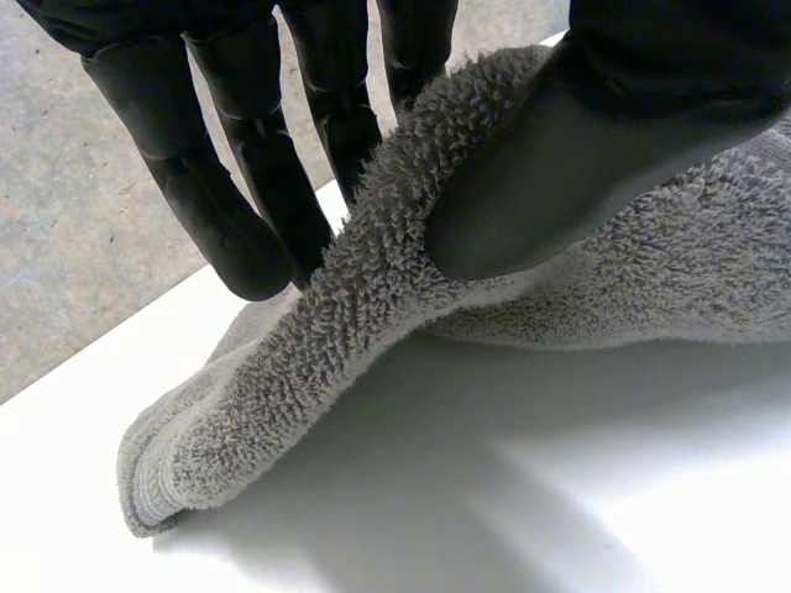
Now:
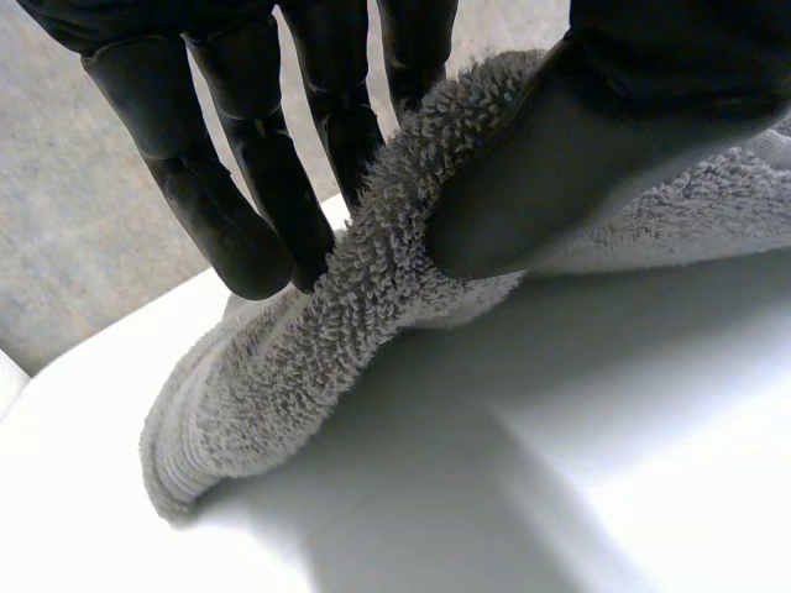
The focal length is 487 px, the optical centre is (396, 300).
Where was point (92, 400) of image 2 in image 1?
out of view
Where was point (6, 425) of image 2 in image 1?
out of view
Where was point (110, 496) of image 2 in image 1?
out of view
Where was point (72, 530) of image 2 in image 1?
out of view
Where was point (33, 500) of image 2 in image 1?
out of view
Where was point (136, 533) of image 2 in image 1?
out of view
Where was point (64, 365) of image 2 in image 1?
out of view
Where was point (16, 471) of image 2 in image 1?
out of view
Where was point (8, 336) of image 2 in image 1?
out of view
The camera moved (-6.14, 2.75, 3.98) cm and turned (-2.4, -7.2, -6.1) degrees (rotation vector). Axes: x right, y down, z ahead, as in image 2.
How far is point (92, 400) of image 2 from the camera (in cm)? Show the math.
In image 1: out of view, so can't triangulate
Depth by eye ≈ 46.3 cm
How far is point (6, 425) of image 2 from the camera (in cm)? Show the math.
In image 1: out of view, so can't triangulate
Depth by eye ≈ 50.9 cm
